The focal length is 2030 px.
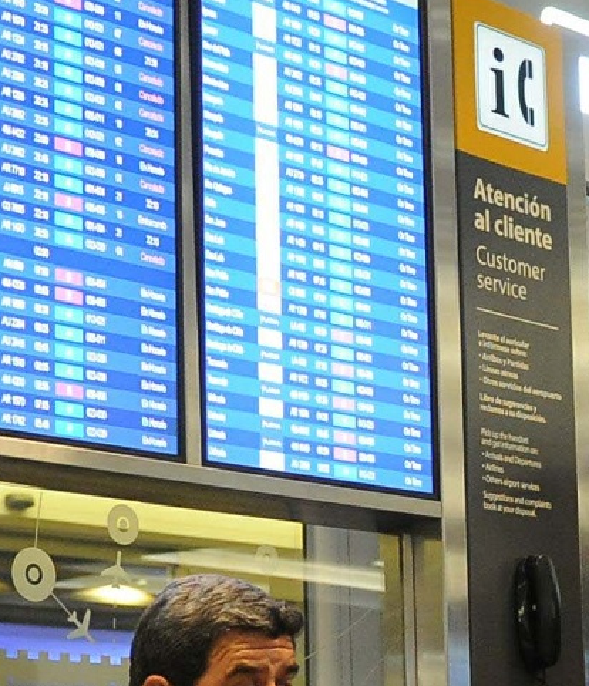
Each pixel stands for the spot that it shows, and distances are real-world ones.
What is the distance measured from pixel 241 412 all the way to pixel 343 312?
0.32 m

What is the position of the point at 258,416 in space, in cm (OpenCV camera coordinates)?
(-6, 11, 318)

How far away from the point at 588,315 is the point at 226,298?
0.93 m

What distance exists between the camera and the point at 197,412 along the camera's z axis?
307 centimetres

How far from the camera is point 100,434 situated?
295cm

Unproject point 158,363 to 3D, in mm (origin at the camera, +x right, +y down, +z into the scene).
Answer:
(-202, 31, 3055)

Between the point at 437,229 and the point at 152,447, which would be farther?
the point at 437,229

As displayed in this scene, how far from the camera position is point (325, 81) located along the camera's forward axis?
3455 millimetres

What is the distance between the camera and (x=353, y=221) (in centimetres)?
345

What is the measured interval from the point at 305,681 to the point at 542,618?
0.45 m

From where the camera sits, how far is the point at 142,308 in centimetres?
305

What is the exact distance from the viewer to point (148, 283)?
3.07m

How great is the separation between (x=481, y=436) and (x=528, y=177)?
558 millimetres

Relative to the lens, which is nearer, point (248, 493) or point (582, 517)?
point (248, 493)

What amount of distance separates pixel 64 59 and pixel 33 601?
2.64 ft

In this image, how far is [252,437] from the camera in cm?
316

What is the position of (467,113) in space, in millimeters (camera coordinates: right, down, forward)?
(319, -422, 3758)

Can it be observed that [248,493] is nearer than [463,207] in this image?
Yes

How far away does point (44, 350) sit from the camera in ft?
9.52

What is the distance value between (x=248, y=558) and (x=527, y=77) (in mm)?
1135

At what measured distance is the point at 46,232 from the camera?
2.94 metres
